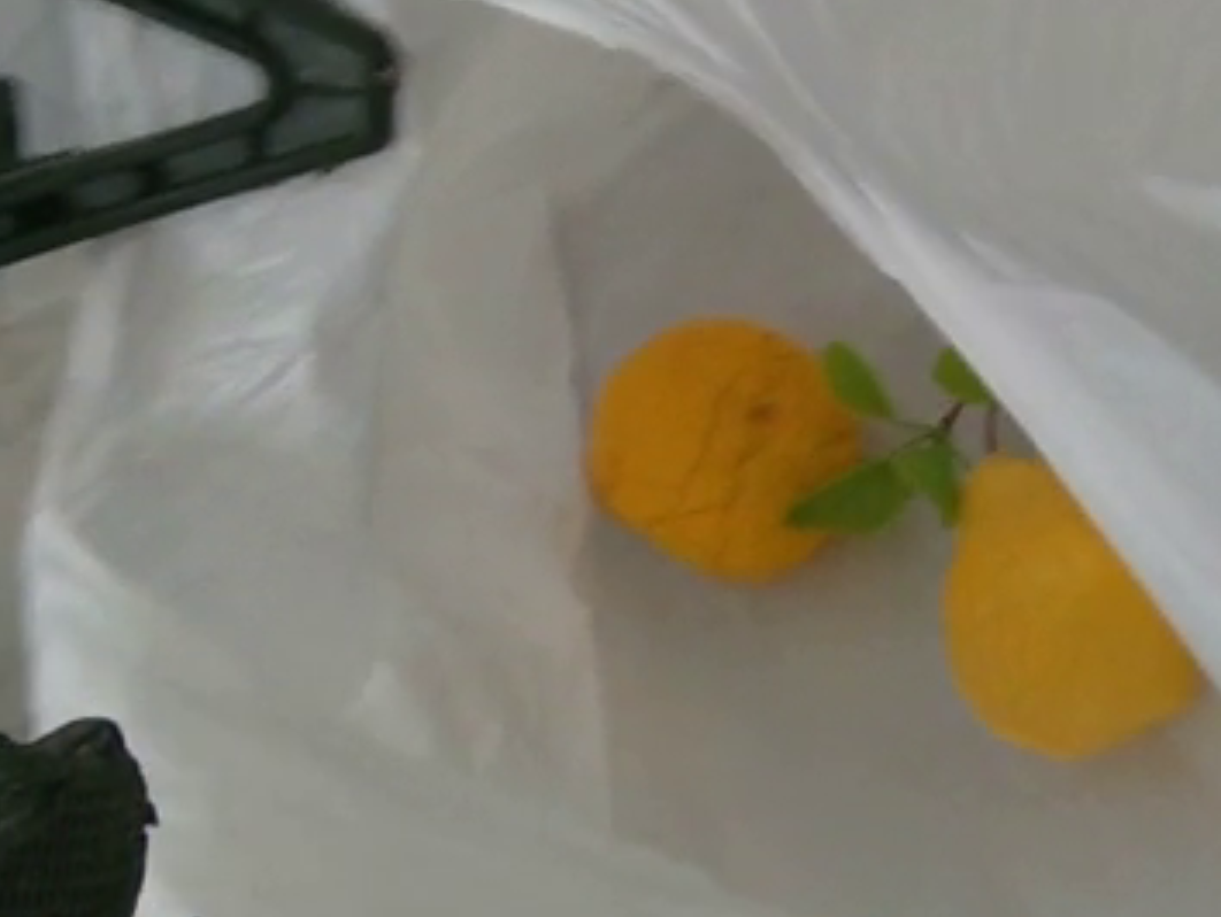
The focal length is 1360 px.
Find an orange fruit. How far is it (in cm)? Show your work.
Pixel: (715, 429)
Edge pixels: (673, 556), (770, 331)
Apparent size = sqrt((770 - 673)**2 + (556 - 331)**2) = 245 px
True size ~ 6.2 cm
Distance from the camera = focal length * true size / apparent size = 1360 * 6.2 / 245 = 34.4 cm
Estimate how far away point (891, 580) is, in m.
0.344
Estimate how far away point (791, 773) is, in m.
0.336
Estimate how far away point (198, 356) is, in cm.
17.1
